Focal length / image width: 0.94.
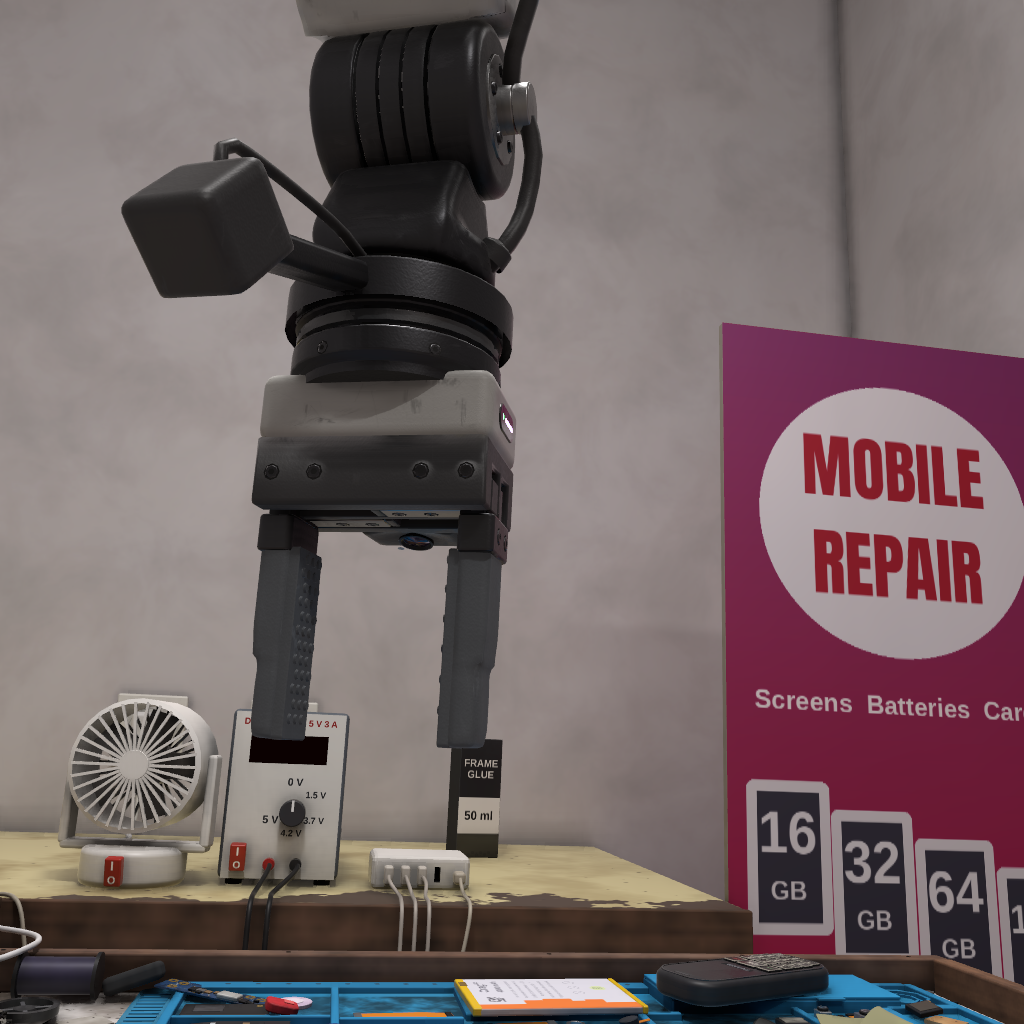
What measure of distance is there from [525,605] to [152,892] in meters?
0.661

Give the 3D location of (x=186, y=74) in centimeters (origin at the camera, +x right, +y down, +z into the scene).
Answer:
(-47.5, -63.8, 141.1)

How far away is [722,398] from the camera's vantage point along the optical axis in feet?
3.131

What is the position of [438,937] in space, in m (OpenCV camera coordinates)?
(-0.056, 0.326, 0.742)

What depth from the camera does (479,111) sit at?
291 mm

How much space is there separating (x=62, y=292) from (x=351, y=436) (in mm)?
1205

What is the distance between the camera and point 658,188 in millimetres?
1509

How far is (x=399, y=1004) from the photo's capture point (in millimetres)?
510

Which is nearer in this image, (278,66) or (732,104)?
(278,66)

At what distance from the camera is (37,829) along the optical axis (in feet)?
3.789

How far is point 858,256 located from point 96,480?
116.3 centimetres

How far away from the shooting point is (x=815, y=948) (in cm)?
84.7

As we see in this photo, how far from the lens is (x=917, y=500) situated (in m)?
0.965

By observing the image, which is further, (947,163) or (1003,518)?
(947,163)

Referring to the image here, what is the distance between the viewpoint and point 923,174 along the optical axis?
1344 mm

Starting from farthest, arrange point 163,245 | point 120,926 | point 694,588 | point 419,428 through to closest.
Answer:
1. point 694,588
2. point 120,926
3. point 419,428
4. point 163,245

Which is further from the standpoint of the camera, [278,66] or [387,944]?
[278,66]

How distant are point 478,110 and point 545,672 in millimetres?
1070

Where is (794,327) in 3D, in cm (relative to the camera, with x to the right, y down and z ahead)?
(43.6, -28.5, 149.5)

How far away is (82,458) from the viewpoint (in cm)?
126.2

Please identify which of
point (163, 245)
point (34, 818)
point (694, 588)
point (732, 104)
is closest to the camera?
point (163, 245)

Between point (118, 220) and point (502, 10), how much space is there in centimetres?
120.3

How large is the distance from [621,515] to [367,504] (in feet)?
3.680
